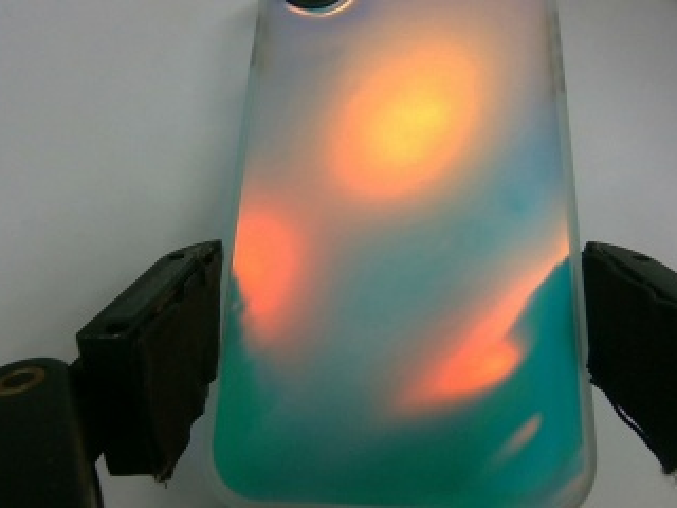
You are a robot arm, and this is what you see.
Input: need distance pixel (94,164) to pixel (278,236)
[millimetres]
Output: My estimate is 76 mm.
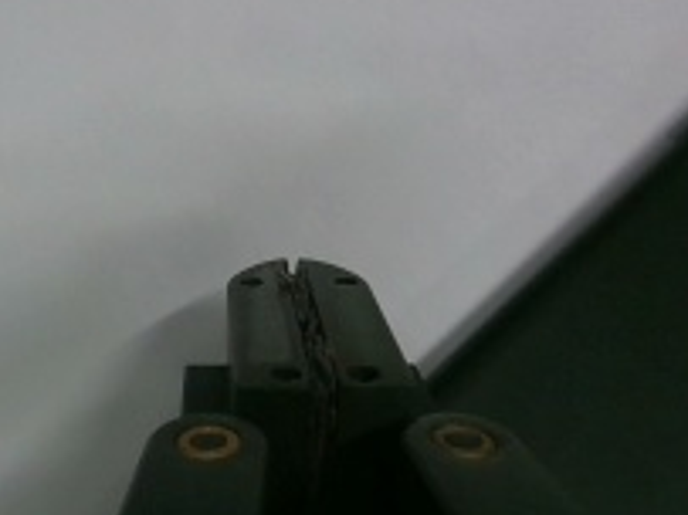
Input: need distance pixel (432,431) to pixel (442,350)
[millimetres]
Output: My estimate is 35 mm.
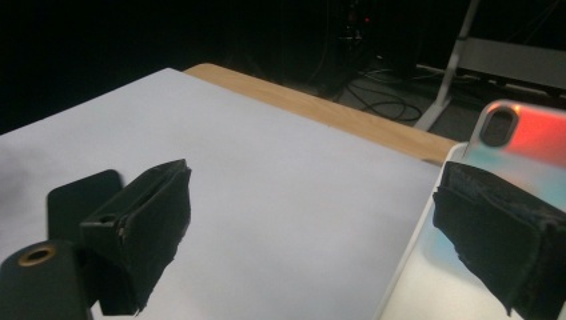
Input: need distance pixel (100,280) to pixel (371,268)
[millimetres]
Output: My estimate is 240 mm.
